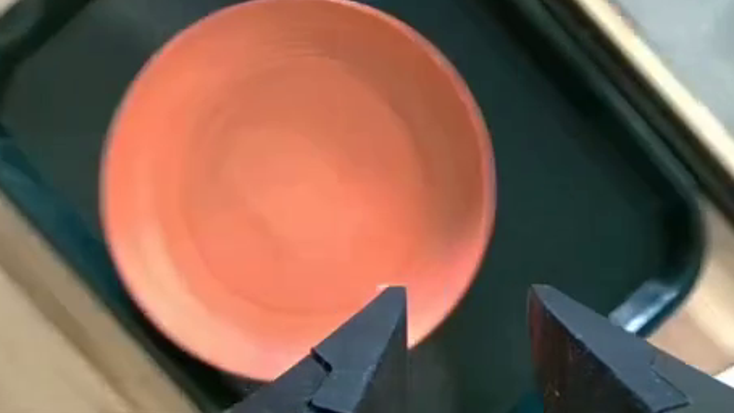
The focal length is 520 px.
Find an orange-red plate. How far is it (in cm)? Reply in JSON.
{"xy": [297, 162], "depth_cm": 36.6}
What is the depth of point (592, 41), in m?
0.36
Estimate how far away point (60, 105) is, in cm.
36.5
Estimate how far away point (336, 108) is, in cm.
36.5
